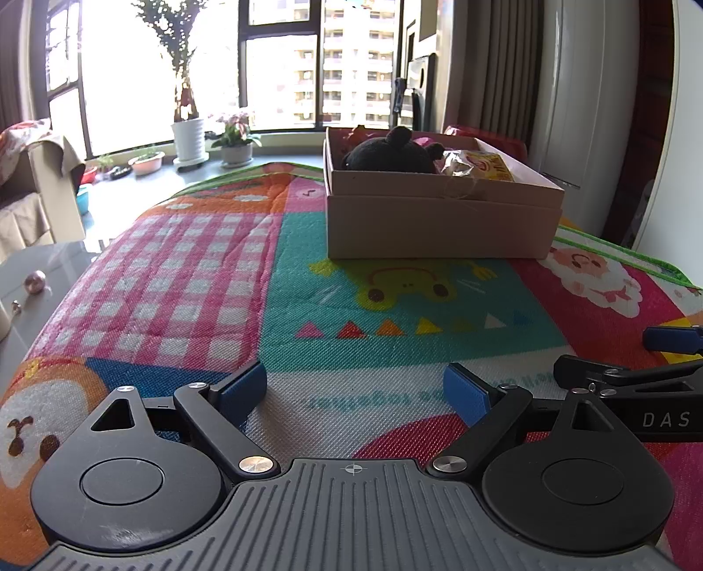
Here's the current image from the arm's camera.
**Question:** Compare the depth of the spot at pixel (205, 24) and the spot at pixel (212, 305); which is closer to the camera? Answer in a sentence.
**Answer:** In this photo, of the spot at pixel (205, 24) and the spot at pixel (212, 305), the one closer to the camera is the spot at pixel (212, 305).

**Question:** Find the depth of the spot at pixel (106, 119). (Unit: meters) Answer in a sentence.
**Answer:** Seen from the camera, the spot at pixel (106, 119) lies at a depth of 2.324 m.

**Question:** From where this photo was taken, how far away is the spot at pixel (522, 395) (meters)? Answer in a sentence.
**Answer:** Measured from the camera, the spot at pixel (522, 395) is 0.087 m away.

